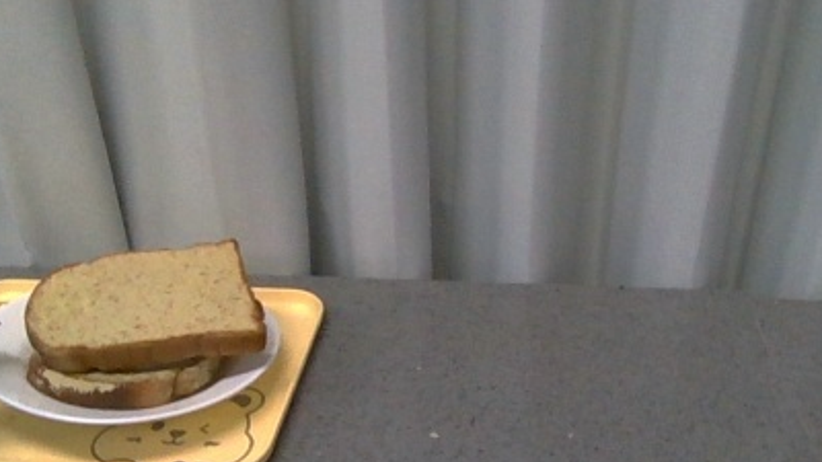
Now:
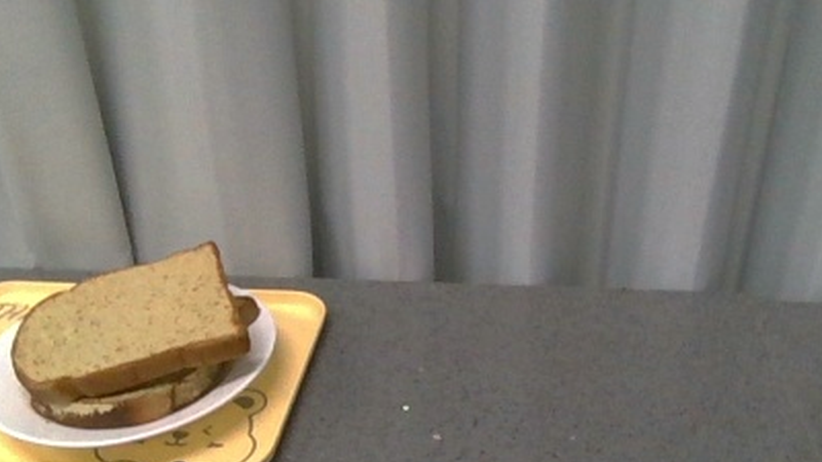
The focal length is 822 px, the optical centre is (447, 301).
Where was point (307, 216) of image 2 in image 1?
[304, 214]
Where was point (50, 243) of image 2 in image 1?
[47, 241]
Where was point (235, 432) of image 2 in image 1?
[232, 430]
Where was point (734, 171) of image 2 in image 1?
[732, 169]
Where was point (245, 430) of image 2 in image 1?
[242, 428]
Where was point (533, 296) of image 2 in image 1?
[531, 294]
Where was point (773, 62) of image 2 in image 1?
[772, 60]
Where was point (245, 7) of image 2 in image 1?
[242, 4]
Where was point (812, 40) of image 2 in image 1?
[811, 37]
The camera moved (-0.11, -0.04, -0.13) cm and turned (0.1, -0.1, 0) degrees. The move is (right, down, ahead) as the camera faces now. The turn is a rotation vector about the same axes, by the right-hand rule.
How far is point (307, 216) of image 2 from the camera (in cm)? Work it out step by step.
Same point in image 1: (304, 214)
Lens distortion: small
Corrected for the turn = (304, 214) rotated by (-0.1, 0.1, 0) degrees = (306, 215)
Shift in x = 306 − 307 = -1 px, too small to triangulate
Estimated depth ≈ 73.0 cm
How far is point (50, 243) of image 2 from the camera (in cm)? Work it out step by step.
Same point in image 1: (47, 241)
Lens distortion: small
Corrected for the turn = (47, 241) rotated by (-0.1, 0.1, 0) degrees = (49, 242)
Shift in x = 49 − 50 = -1 px, too small to triangulate
Estimated depth ≈ 73.0 cm
